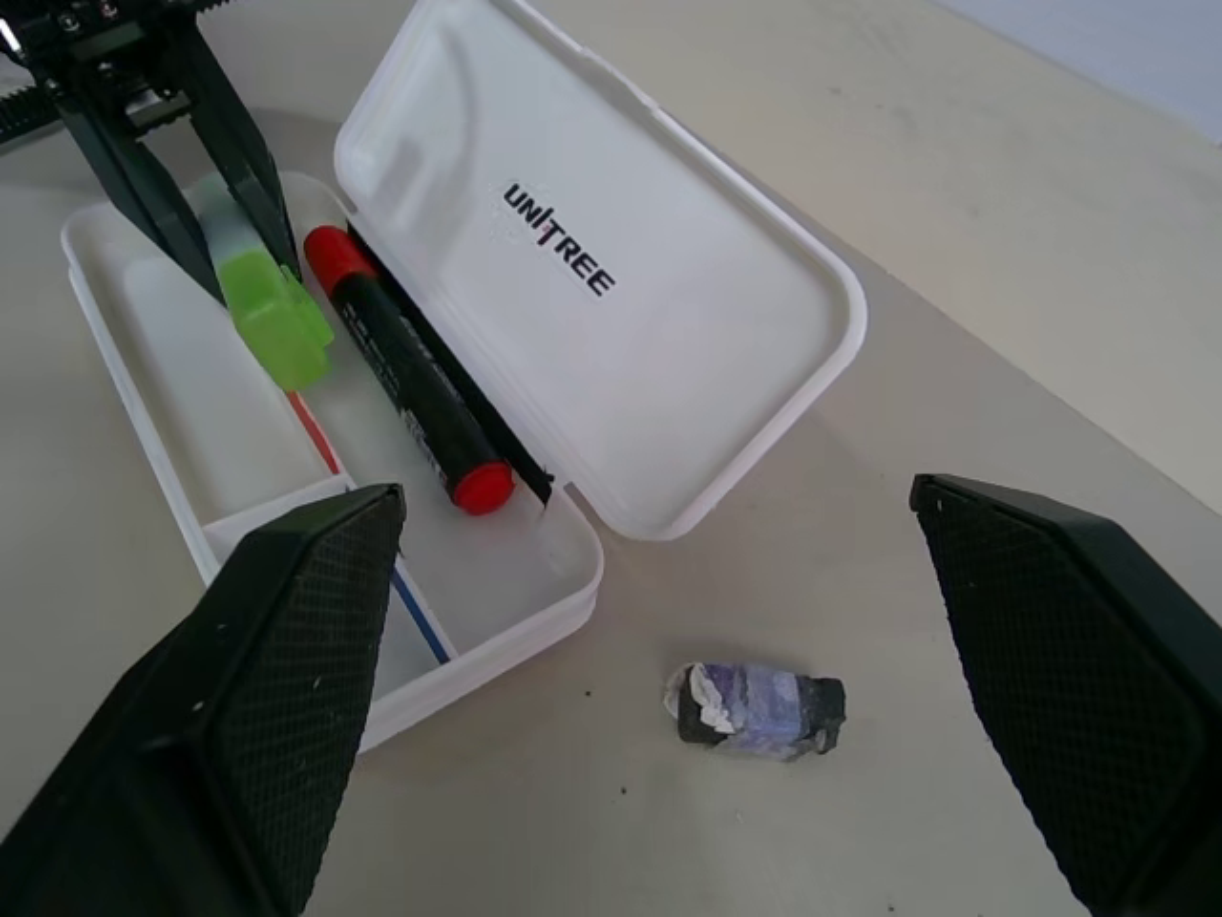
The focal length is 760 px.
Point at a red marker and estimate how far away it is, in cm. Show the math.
Location: (405, 363)
Opposite edges: (385, 385), (430, 354)
Size in pixels = sqrt((430 - 385)^2 + (385 - 354)^2) = 55 px
Real size: about 1.6 cm
Distance = focal length * real size / size in pixels = 760 * 1.6 / 55 = 22.1 cm
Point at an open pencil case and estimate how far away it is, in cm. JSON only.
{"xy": [631, 363], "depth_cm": 19.3}
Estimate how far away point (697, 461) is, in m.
0.18
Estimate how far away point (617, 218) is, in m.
0.20
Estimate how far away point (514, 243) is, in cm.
21.9
